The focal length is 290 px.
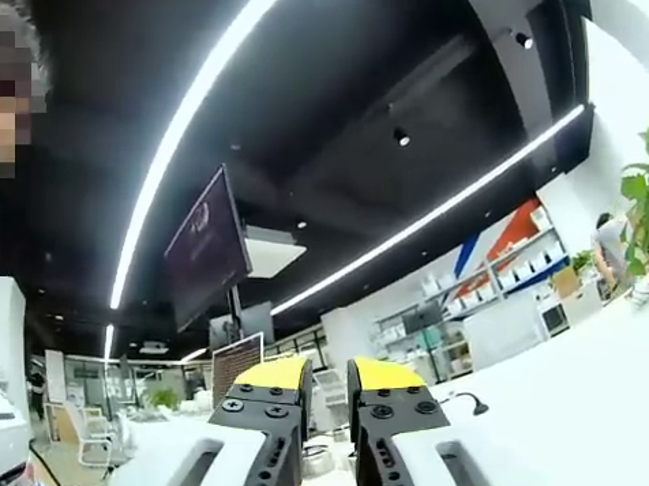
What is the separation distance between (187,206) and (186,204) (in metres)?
0.034

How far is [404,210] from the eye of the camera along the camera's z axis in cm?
427.0

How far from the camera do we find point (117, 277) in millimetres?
3715

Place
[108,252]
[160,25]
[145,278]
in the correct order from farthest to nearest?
[145,278], [108,252], [160,25]

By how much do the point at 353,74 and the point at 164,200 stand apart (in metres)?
2.519

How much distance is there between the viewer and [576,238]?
3.507 meters

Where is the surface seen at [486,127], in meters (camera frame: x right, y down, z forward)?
(2.091, -1.493, 3.087)

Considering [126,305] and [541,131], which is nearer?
[541,131]

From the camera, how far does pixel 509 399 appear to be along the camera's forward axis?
490 millimetres

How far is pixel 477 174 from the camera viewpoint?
12.713 feet

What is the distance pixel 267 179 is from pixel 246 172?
274 millimetres

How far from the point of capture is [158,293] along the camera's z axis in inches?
183.30

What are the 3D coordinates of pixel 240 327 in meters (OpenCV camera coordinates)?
(-0.659, 0.666, 2.128)

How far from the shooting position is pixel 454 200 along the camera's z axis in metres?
3.774

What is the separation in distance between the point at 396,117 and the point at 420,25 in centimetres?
108.2

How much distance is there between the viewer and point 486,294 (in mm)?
4671

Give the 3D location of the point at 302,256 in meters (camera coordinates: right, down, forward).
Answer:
(-0.369, 0.224, 4.709)

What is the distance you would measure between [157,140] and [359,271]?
430.9cm

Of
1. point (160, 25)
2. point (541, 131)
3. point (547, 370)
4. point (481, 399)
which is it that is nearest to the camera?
point (547, 370)

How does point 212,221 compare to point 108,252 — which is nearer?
point 212,221

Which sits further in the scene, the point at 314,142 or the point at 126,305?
the point at 126,305

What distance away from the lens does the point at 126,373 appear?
473.2cm

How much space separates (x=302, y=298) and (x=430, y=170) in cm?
360.1
